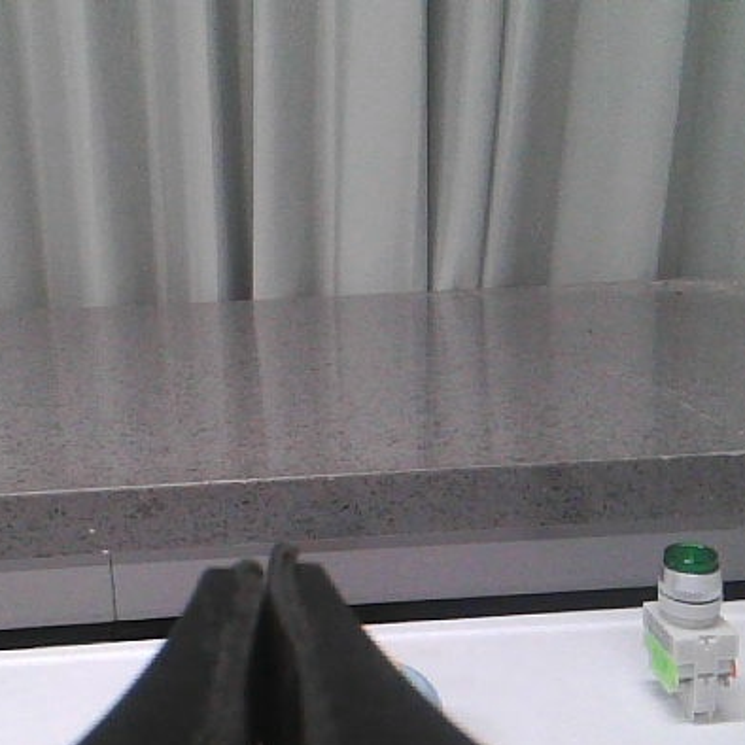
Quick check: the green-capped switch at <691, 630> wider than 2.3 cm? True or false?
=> true
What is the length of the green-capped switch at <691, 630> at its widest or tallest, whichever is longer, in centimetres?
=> approximately 8.3 cm
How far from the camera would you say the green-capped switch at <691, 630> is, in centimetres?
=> approximately 43.5 cm
